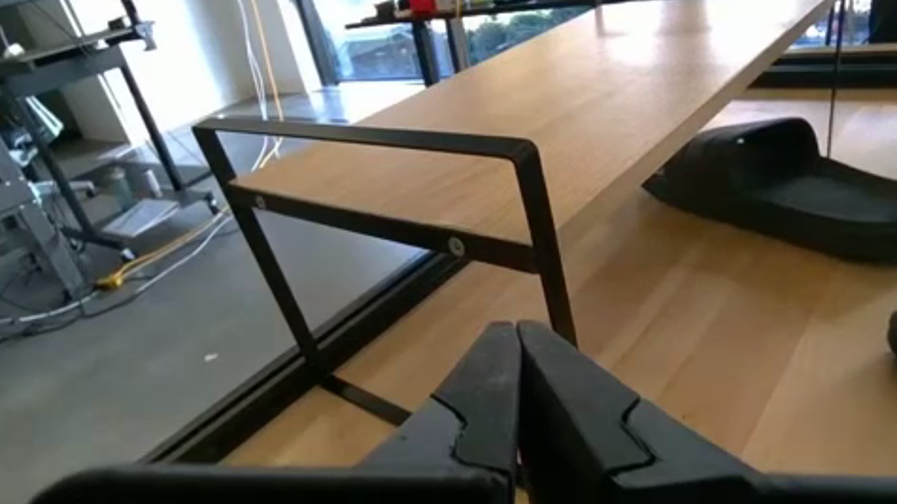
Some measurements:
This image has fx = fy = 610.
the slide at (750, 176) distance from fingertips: 42.5 cm
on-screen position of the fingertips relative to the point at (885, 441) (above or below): above
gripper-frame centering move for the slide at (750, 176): right: 21.2 cm, then down: 5.4 cm
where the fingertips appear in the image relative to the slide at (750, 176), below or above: below
